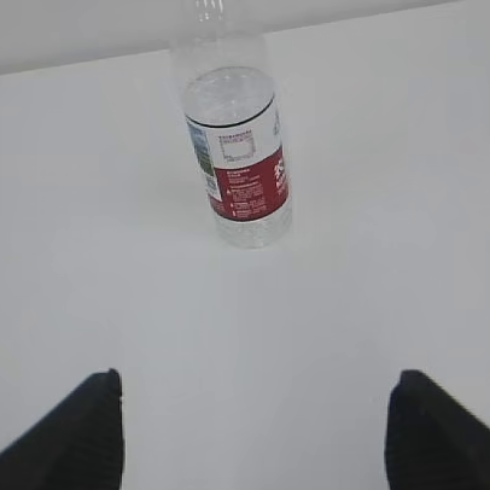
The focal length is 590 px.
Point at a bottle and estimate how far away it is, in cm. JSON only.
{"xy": [217, 48], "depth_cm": 36.1}
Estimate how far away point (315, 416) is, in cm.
37.6
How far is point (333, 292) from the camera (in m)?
0.433
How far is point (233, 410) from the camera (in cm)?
38.7
